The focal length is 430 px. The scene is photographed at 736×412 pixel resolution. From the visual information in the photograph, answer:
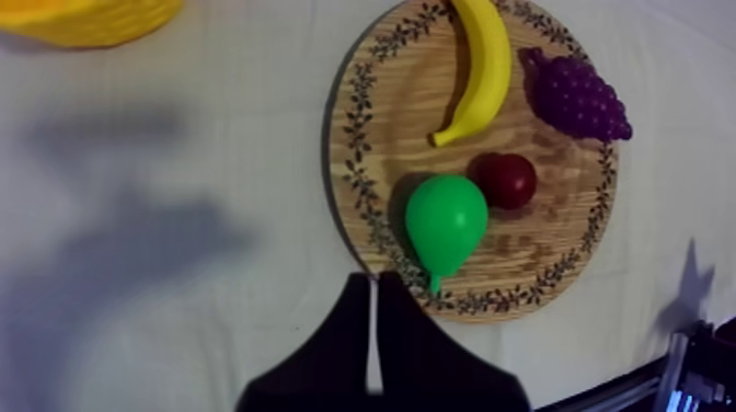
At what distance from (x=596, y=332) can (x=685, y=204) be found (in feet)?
0.826

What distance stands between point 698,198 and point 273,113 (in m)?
0.618

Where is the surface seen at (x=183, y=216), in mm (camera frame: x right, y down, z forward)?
(-150, 6, 325)

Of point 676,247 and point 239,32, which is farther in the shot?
point 676,247

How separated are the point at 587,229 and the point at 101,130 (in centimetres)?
48.9

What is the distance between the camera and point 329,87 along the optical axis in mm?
355

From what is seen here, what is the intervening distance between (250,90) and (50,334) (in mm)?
285

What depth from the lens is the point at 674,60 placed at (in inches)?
19.35

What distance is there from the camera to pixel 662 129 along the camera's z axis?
18.80 inches

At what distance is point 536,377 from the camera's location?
42.4 centimetres

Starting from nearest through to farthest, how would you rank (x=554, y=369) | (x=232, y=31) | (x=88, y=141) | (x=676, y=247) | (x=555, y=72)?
(x=88, y=141), (x=232, y=31), (x=555, y=72), (x=554, y=369), (x=676, y=247)

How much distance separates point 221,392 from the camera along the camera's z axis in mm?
335

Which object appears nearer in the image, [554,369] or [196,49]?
[196,49]

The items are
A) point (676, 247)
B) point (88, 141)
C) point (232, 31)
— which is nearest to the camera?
point (88, 141)

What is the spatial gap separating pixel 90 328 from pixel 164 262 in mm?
97

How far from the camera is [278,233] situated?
0.348 meters

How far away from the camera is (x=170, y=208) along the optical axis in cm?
32.1

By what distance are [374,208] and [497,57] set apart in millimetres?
176

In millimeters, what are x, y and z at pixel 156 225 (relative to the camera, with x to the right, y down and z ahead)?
(-173, 13, 318)

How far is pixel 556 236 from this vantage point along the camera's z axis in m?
0.418

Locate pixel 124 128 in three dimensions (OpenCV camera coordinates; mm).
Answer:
(-200, -66, 303)

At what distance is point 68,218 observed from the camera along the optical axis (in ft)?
0.955

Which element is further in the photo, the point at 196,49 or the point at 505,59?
the point at 505,59
